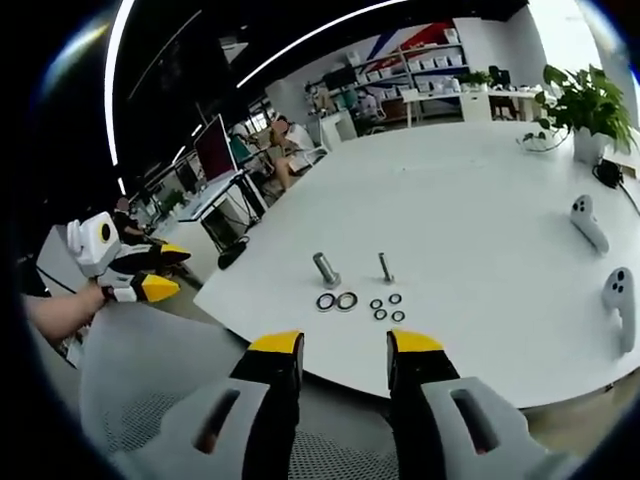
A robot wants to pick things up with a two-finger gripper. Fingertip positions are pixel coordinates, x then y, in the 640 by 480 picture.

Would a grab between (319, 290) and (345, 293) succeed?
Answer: No

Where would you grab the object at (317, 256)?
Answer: [[308, 276], [343, 260]]

